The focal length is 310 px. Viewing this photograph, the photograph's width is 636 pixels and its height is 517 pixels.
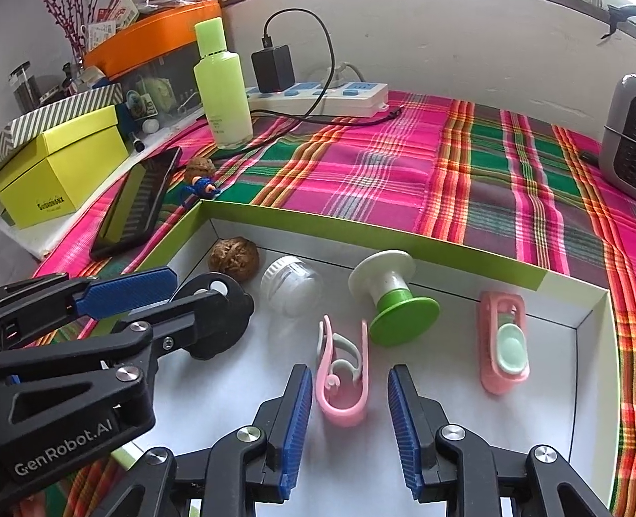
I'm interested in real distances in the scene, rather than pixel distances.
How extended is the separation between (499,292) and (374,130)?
0.235 meters

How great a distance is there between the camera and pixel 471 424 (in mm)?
107

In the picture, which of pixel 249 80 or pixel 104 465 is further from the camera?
pixel 249 80

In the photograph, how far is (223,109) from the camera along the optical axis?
0.299 meters

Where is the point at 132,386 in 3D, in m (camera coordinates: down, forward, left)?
(0.031, 0.065, 0.049)

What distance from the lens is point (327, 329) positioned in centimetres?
13.3

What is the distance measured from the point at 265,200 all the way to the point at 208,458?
19.9 centimetres

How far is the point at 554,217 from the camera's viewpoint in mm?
185

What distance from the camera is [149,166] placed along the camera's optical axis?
0.319 m

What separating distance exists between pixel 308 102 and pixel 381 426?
0.357m

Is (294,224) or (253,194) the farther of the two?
(253,194)

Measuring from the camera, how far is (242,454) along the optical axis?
66 mm

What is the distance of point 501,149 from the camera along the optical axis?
26.3 cm

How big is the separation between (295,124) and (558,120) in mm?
422

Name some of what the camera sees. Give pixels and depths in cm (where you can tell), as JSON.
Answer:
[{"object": "pink clip", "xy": [344, 382], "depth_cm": 11.8}, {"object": "yellow box", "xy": [61, 165]}, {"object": "black oval disc", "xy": [218, 322], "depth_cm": 13.3}]

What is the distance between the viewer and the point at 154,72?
0.411 metres

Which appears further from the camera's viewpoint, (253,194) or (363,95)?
(363,95)

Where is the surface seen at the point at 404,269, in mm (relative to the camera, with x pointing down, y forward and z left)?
(5, 140, -40)
